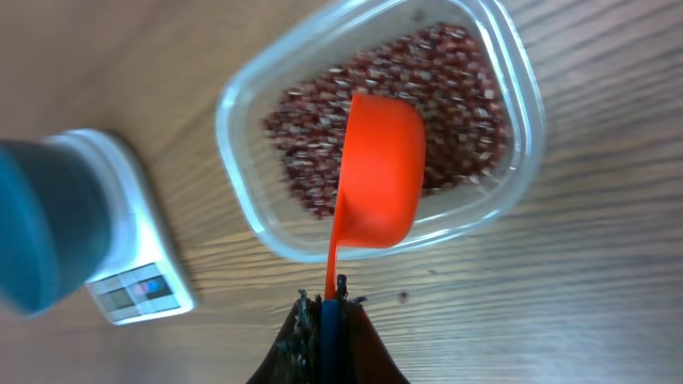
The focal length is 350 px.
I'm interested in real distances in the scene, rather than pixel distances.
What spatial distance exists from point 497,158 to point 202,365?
0.384m

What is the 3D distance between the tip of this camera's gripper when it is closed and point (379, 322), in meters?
0.192

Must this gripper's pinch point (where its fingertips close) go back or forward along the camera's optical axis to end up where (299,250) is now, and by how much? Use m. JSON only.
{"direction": "forward", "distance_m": 0.102}

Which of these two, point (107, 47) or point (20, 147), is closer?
point (20, 147)

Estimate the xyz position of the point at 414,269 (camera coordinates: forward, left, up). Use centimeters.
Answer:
(24.7, -5.4, -5.6)

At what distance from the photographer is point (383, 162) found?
0.436 feet

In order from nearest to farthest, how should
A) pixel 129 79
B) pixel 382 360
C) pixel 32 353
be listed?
pixel 382 360
pixel 129 79
pixel 32 353

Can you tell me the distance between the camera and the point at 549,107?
19.0 centimetres

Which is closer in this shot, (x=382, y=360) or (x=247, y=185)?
(x=382, y=360)

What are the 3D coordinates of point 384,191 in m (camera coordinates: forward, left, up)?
(0.133, -0.018, 0.000)

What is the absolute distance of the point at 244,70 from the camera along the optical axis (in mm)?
185

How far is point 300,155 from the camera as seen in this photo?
8.69 inches

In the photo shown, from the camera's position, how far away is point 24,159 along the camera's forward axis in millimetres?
278

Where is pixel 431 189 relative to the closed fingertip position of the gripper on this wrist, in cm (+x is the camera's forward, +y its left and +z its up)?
(10.6, -5.4, 3.5)

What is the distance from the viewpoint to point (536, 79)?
0.189 meters

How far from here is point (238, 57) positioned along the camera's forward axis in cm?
27.4

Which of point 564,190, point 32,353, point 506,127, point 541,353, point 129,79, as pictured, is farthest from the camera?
point 32,353

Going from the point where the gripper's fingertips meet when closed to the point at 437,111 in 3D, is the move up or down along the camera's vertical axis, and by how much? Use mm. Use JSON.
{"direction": "up", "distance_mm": 79}

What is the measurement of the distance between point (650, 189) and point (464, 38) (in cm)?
12.4

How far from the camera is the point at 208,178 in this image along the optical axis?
12.56 inches

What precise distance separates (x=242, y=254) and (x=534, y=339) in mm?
240

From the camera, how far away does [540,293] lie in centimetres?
21.3

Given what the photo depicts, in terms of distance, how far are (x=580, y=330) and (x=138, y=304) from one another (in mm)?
418

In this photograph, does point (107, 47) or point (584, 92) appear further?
point (107, 47)

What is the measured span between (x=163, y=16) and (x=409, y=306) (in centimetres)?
31.7

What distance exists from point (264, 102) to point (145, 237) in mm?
224

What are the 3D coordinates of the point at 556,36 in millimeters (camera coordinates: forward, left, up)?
(181, -115, 81)
